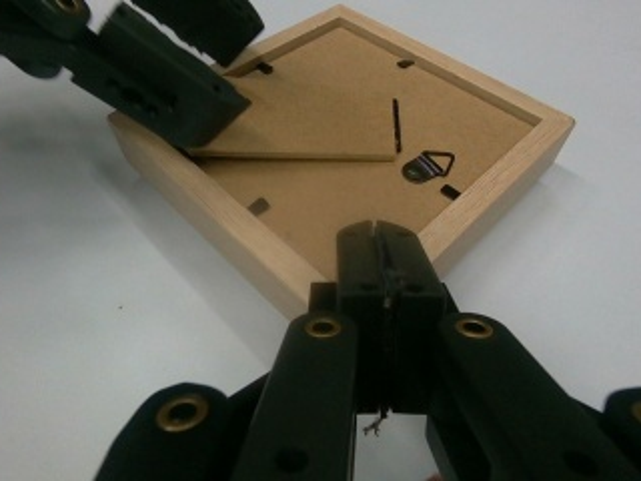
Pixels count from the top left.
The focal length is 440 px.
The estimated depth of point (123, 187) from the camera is 17.8cm.
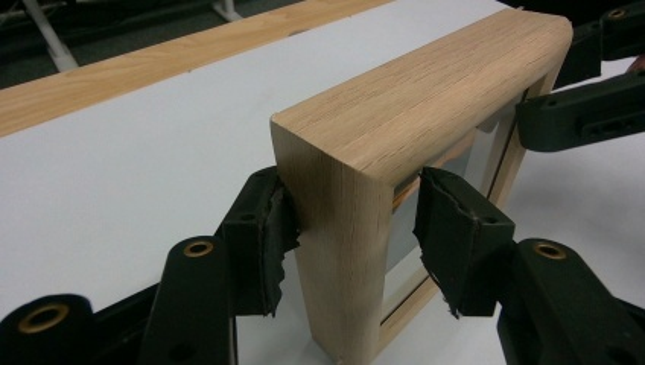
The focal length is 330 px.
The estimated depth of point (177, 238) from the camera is 18.9cm.
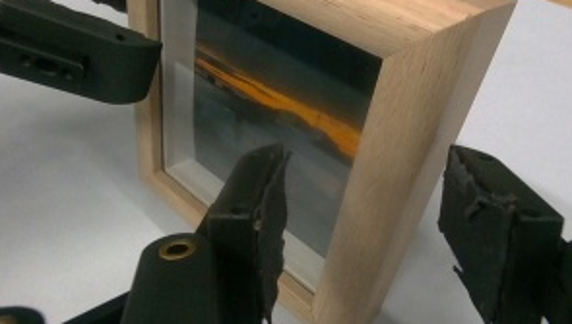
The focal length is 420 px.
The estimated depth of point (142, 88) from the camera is 12.7cm.
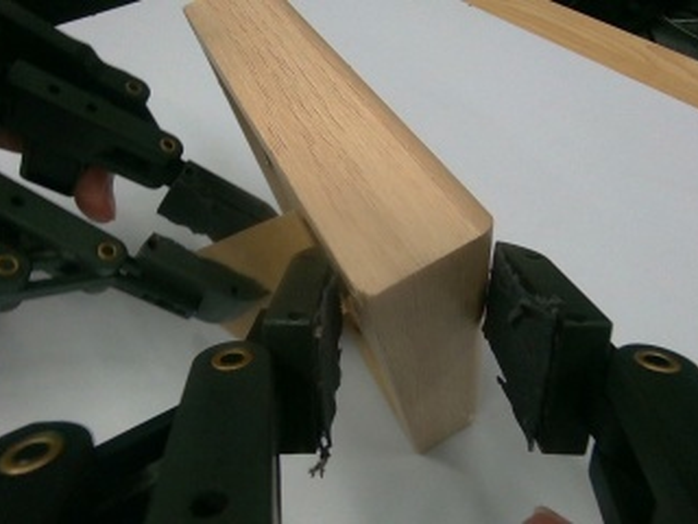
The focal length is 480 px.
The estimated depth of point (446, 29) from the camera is 36.8cm.
